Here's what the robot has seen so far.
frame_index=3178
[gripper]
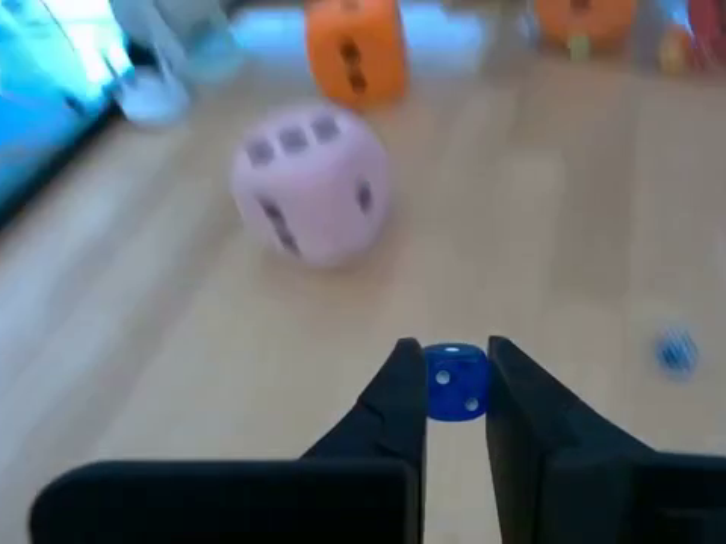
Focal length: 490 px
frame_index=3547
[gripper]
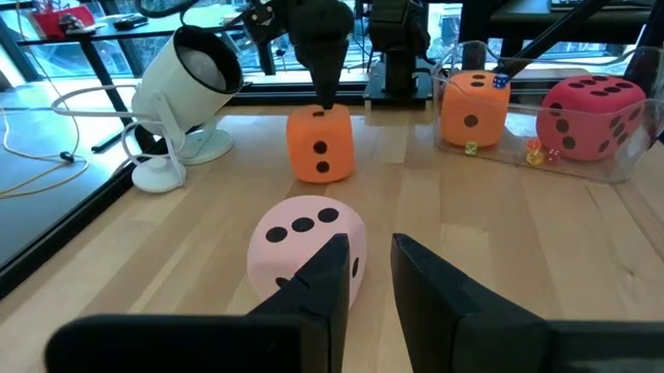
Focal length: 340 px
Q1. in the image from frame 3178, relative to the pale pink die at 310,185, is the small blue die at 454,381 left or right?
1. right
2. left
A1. 1

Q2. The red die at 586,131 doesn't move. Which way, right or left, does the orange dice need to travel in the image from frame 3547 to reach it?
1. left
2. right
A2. 2

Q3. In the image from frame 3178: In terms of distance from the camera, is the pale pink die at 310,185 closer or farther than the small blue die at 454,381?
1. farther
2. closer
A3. 1

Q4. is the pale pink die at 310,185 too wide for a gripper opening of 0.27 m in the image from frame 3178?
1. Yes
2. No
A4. 2

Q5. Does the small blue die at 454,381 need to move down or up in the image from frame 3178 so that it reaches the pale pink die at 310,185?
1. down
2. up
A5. 2

